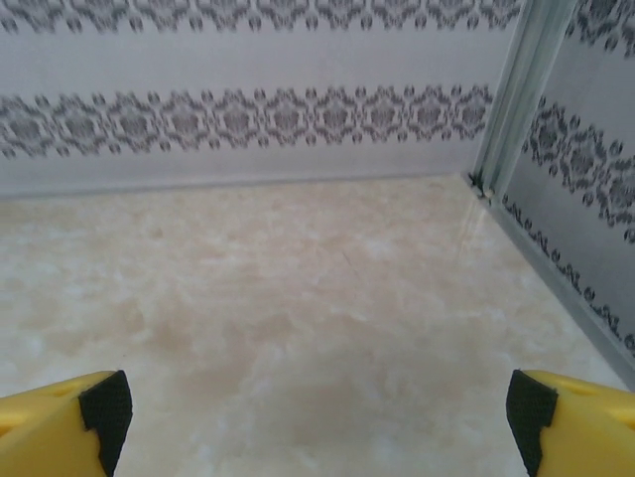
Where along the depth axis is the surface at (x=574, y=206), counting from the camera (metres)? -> 0.410 metres
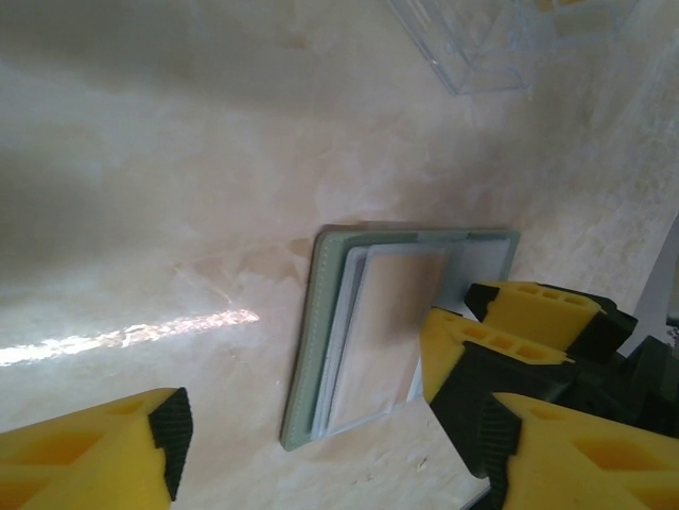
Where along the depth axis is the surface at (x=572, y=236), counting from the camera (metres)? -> 0.333 metres
